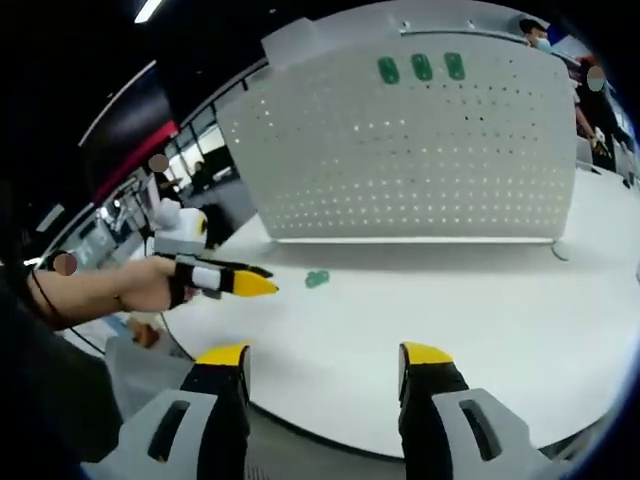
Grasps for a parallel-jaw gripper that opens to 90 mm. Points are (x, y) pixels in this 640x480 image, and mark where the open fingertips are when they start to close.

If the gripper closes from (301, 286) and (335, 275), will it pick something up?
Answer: Yes

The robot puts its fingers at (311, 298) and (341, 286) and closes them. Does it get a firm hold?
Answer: No

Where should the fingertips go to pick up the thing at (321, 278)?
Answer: [[302, 288], [334, 274]]

